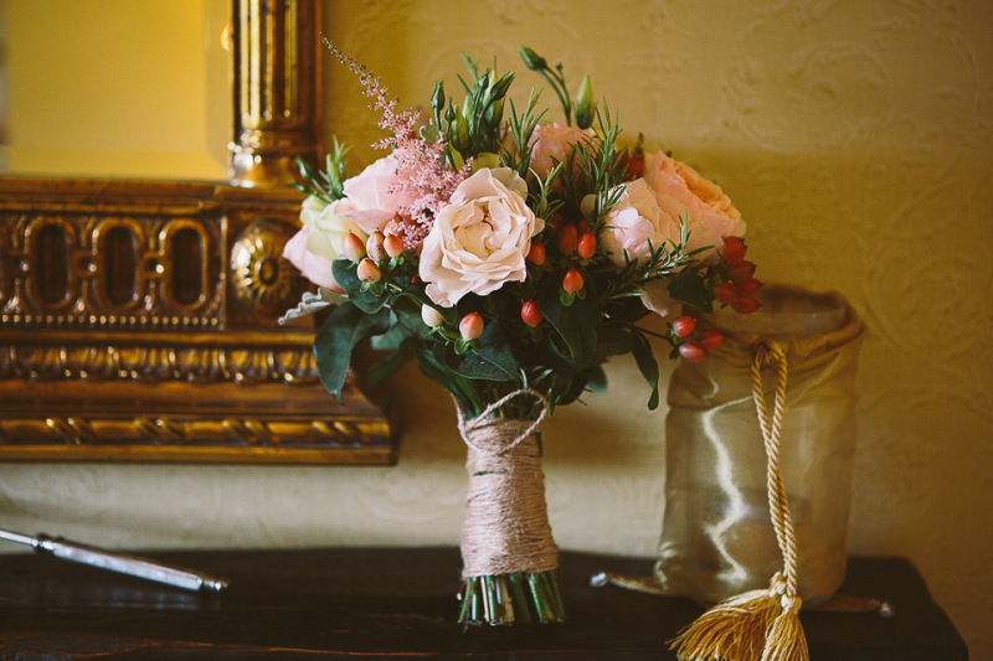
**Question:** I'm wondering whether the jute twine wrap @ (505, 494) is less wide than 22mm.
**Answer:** no

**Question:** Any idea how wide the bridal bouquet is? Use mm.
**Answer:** 277

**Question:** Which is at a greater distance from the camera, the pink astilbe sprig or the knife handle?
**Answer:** knife handle

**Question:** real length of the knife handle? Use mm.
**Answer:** 135

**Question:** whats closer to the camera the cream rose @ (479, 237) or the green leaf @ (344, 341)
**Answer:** cream rose

